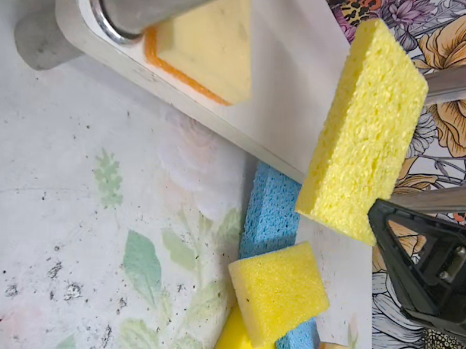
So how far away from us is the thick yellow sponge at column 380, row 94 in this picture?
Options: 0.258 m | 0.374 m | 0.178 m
0.258 m
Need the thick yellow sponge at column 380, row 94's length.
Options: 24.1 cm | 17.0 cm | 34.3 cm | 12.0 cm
12.0 cm
